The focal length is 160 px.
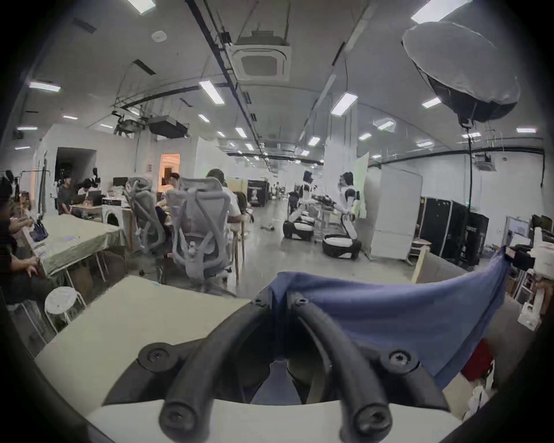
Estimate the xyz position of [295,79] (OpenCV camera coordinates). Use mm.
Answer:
(563, -4634, 4006)

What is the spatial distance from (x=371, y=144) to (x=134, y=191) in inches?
298.57

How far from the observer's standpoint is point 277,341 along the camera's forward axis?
0.087 m

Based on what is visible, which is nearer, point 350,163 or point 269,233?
point 269,233

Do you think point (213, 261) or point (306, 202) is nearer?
point (213, 261)

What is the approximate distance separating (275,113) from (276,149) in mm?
1729

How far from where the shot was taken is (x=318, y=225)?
13.677 ft

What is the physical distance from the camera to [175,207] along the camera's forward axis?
41.22 inches

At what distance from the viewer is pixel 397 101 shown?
12.063 feet

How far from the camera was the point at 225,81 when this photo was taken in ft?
9.803

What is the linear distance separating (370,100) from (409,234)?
5128mm

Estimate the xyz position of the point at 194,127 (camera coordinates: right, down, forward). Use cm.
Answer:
(-347.7, -397.5, 559.4)

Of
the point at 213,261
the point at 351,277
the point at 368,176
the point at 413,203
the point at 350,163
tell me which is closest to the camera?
the point at 213,261

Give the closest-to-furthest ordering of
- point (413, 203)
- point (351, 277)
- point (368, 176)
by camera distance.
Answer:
point (351, 277)
point (413, 203)
point (368, 176)

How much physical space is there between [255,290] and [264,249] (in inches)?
49.60

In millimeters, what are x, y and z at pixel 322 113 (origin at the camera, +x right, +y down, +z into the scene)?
(1722, -4174, 5306)

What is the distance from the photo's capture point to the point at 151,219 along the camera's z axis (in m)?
1.241

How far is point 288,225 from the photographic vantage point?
3.615 m

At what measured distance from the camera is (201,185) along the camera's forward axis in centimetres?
105.3

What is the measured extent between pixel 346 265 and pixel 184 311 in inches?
98.57

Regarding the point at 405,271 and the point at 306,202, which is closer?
the point at 405,271

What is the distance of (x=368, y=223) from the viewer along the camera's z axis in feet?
9.792

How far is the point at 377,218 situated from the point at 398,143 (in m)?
5.732
